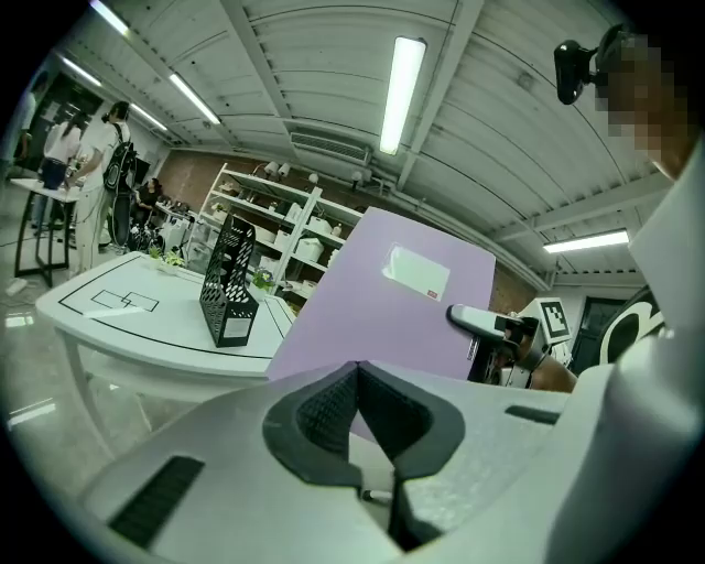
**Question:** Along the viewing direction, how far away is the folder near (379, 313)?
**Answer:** 0.22 meters

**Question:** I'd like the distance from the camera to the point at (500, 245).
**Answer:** 2.77 meters

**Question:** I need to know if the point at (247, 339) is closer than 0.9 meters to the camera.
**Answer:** Yes

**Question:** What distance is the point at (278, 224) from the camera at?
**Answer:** 2.89 meters

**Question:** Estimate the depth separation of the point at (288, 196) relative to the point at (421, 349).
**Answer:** 2.36 meters

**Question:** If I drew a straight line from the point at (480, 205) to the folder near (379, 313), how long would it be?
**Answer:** 3.10 meters

